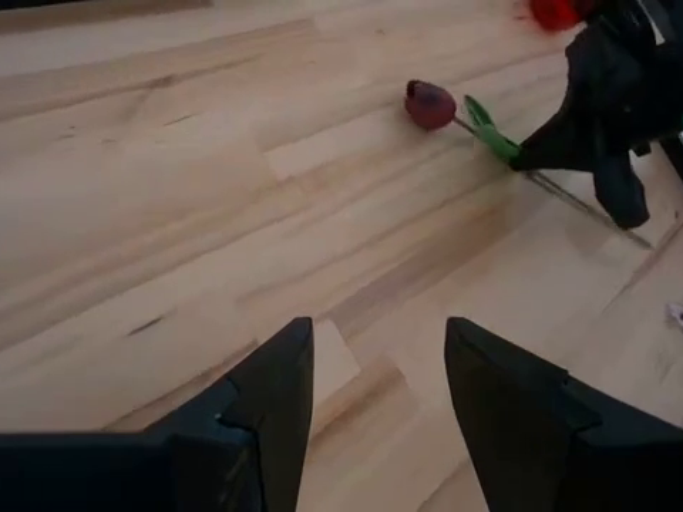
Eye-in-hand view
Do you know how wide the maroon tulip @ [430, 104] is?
Approximately 4.3 centimetres.
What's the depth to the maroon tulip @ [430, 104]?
Depth: 37.8 centimetres.
